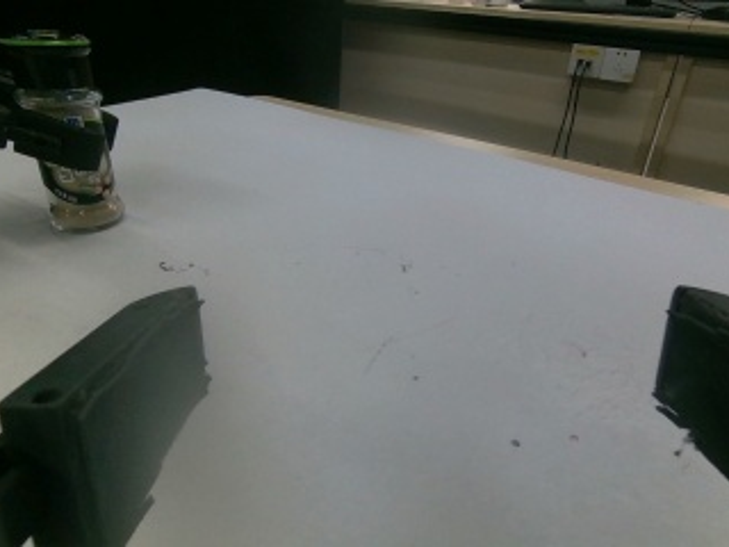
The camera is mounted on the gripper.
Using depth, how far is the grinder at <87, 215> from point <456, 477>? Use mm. about 260 millimeters
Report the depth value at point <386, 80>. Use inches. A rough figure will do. about 64 inches
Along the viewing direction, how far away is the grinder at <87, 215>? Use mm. about 301 millimeters
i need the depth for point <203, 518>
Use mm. about 150 millimeters
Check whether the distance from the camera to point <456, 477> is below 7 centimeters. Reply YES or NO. NO
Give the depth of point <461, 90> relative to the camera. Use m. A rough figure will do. about 1.51 meters
